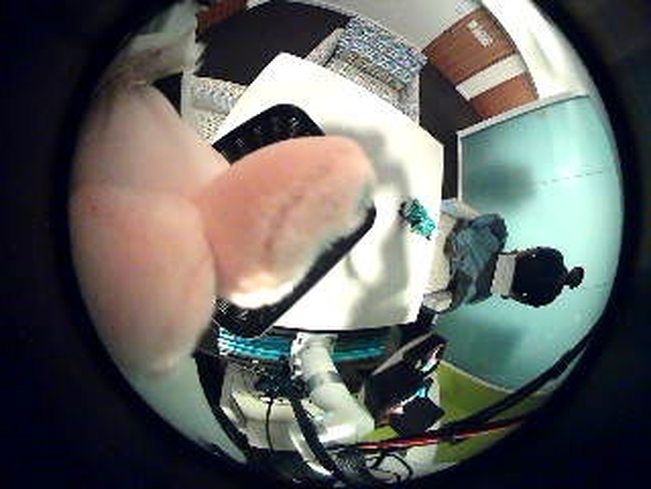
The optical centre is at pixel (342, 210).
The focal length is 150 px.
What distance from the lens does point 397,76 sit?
3.190 ft

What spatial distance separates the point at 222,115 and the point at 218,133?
50.5 cm

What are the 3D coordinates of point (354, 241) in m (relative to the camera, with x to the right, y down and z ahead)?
(0.019, 0.061, 0.268)

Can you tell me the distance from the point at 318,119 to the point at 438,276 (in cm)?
126.7

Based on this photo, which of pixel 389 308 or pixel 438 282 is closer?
pixel 389 308

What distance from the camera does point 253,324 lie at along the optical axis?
8.23 inches

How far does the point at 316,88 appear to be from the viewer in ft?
1.337

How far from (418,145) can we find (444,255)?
3.041 feet

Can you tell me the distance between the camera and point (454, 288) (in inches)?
38.36

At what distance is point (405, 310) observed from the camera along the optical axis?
0.470 m

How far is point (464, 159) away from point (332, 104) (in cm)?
263.0

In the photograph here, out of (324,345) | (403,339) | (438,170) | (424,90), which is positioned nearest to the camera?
(324,345)

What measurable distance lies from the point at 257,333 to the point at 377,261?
0.358m

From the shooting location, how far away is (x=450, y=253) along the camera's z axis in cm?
99.9

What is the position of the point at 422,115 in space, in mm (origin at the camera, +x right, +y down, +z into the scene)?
(1137, -1347, 1854)

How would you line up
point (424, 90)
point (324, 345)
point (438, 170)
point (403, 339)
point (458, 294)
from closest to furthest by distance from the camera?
point (324, 345), point (438, 170), point (458, 294), point (403, 339), point (424, 90)

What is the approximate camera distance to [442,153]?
62.9 cm

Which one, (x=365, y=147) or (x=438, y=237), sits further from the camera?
(x=438, y=237)

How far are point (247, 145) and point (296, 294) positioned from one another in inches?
11.86

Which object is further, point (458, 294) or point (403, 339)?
point (403, 339)

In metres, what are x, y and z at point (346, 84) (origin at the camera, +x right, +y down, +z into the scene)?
(0.009, -0.443, 0.454)

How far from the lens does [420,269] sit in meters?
0.507

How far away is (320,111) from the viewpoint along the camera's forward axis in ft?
1.337
